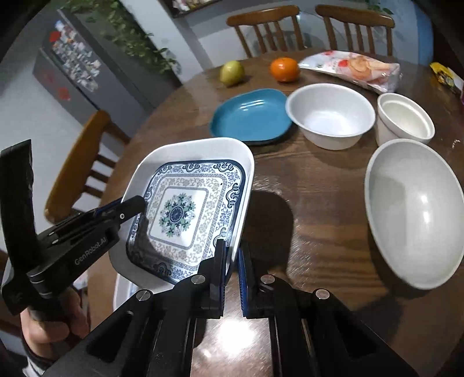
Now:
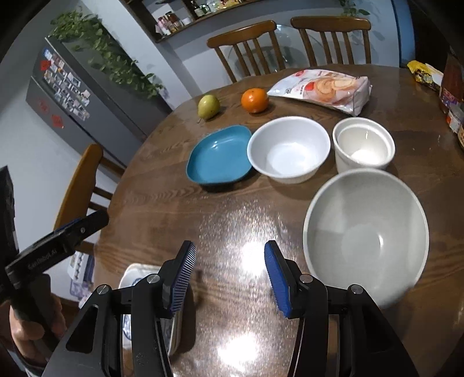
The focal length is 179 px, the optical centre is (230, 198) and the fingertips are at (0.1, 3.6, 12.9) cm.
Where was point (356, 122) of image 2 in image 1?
[397, 98]
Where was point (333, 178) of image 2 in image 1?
[385, 142]
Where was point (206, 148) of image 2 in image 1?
[231, 110]
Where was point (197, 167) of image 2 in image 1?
[221, 127]
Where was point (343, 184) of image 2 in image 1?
[397, 149]
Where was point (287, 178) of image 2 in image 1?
[335, 139]
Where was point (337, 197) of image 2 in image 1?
[392, 160]
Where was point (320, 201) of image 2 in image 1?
[377, 159]
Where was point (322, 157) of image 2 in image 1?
[366, 126]
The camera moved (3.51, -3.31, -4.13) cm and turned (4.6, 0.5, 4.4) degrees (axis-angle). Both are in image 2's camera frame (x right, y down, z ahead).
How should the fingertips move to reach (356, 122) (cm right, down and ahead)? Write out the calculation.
Same point in image 1: (397, 98)
Lens distortion: too large to triangulate
Estimated depth ≈ 17.7 cm
Right of the camera ≈ 16.7 cm
Down from the camera ≈ -10.1 cm
Offset = (right, down, depth) - fingertips = (16.7, -10.1, 17.7) - (0.1, 3.6, 12.9) = (16.6, -13.7, 4.8) cm
Between the fingers? no
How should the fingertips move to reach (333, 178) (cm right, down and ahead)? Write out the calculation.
Same point in image 1: (385, 142)
Lens distortion: too large to triangulate
Estimated depth ≈ 16.1 cm
Right of the camera ≈ 10.5 cm
Down from the camera ≈ -2.0 cm
Offset = (right, down, depth) - fingertips = (10.5, -2.0, 16.1) - (0.1, 3.6, 12.9) = (10.4, -5.6, 3.2) cm
Between the fingers? no
